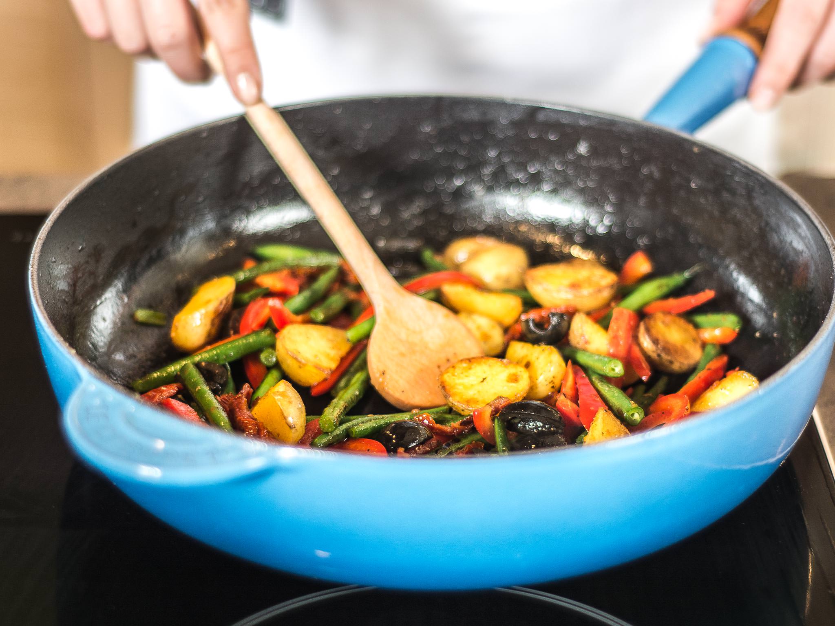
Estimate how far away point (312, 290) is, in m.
0.58
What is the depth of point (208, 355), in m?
0.53
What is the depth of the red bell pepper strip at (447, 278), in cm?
58.8
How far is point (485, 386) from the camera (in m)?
0.50
